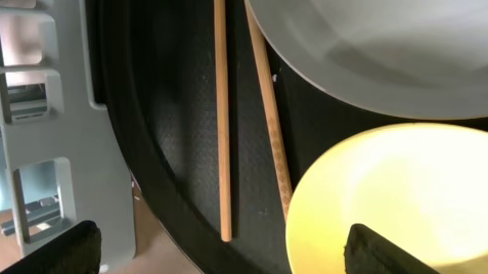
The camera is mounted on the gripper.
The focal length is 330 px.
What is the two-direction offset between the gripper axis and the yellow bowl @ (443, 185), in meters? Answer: 0.103 meters to the right; 0.021 meters down.
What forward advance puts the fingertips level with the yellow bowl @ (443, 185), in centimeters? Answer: 5.5 centimeters.
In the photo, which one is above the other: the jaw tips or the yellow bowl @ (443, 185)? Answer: The yellow bowl @ (443, 185).
